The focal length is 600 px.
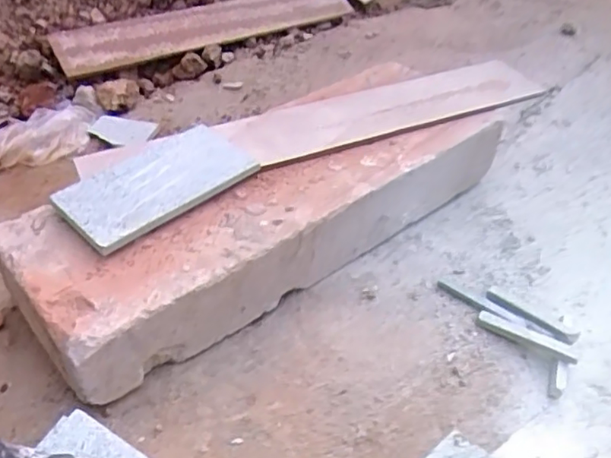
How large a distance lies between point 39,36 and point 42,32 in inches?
0.71

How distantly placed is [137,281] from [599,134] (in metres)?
0.782

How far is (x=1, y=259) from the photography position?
56.0 cm

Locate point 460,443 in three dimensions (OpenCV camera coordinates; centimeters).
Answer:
(12.3, 17.4, 49.7)

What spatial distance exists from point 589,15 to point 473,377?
103.7 centimetres

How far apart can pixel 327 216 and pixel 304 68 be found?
1.782 feet

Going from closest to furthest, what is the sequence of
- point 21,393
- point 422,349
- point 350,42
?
point 21,393
point 422,349
point 350,42

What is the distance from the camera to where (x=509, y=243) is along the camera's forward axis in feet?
2.528

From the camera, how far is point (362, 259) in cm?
72.8

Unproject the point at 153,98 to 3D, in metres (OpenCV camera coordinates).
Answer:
(-0.260, -0.221, 1.002)

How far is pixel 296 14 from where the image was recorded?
1197 mm

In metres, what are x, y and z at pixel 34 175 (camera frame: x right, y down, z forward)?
(-0.391, -0.077, 0.831)

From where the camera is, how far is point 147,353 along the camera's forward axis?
54.0 cm

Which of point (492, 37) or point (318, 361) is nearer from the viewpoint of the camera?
point (318, 361)

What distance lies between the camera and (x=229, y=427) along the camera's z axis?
54.6cm

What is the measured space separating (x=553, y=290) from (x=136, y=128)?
0.616 meters

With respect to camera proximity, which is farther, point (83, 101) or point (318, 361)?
point (83, 101)

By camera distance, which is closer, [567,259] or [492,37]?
[567,259]

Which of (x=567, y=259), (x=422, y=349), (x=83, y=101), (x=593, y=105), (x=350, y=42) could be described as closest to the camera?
(x=422, y=349)

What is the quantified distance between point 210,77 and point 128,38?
0.157 metres

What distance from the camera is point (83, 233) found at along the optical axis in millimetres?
559

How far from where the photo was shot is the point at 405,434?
56.0 centimetres

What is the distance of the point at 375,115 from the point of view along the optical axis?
757 mm
